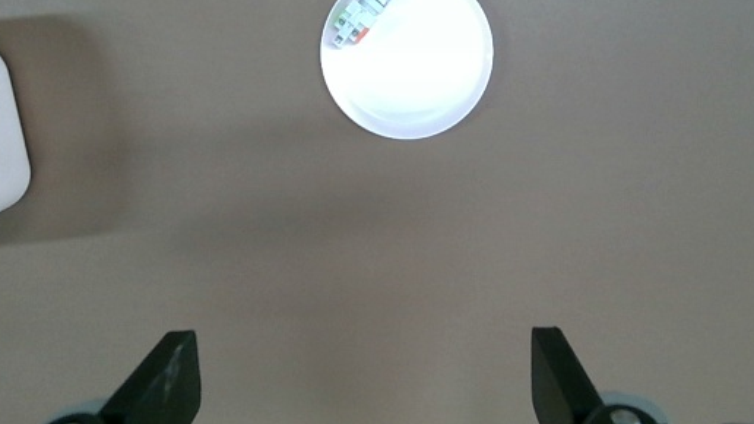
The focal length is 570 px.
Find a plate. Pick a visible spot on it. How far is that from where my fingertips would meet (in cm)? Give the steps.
Where the fingertips would meet: at (365, 339), depth ≈ 16.4 cm
Plate: at (414, 76), depth ≈ 62.2 cm
Ahead = object depth - fingertip depth = 62.2 - 16.4 = 45.8 cm
Right of the fingertips ≈ 2.4 cm
Down from the fingertips ≈ -12.2 cm
Total distance = √(ahead² + right² + down²) = √(45.8² + 2.4² + (-12.2)²) = 47.5 cm
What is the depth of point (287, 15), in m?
0.619
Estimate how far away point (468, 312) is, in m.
0.669
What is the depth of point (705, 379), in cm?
67.5
